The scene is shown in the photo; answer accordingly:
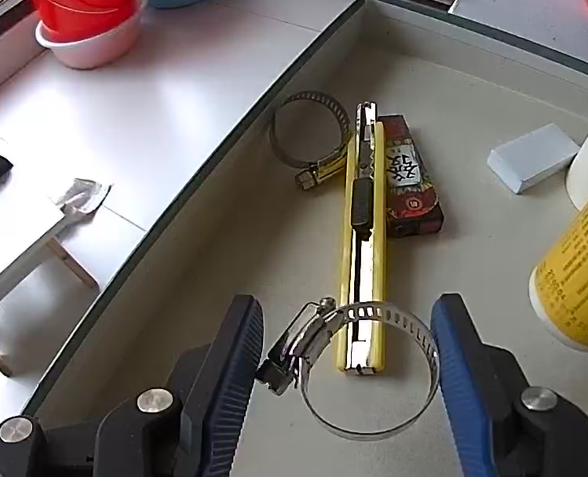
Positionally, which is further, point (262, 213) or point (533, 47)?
point (533, 47)

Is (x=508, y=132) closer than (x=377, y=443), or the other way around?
(x=377, y=443)

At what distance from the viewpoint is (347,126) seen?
0.220 metres

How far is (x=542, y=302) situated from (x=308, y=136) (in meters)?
0.138

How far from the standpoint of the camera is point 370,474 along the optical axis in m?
0.145

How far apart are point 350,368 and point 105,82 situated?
116.9 cm

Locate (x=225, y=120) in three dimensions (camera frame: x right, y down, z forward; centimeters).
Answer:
(-15.3, -25.6, 103.2)

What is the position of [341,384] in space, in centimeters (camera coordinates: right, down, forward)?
(1.6, 5.1, 16.3)

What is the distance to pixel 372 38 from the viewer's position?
27.2cm

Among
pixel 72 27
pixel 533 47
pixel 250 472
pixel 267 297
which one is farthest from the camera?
pixel 72 27

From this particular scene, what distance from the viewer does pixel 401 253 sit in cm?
19.1

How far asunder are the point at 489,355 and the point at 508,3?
0.341 m

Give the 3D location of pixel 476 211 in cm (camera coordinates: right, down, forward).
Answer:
(8.0, -1.1, 20.2)

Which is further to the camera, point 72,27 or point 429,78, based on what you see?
point 72,27

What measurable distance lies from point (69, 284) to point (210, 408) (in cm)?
82.6

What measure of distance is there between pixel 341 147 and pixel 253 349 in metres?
0.123

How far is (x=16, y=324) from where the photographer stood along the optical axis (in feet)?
2.491

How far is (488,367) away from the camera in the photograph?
0.085m

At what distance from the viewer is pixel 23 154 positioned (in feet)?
3.267

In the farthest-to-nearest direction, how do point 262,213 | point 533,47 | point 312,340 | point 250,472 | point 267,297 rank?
point 533,47
point 262,213
point 267,297
point 250,472
point 312,340

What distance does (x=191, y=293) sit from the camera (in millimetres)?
183

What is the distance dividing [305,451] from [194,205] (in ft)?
0.319

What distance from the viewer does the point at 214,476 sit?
7.4 centimetres
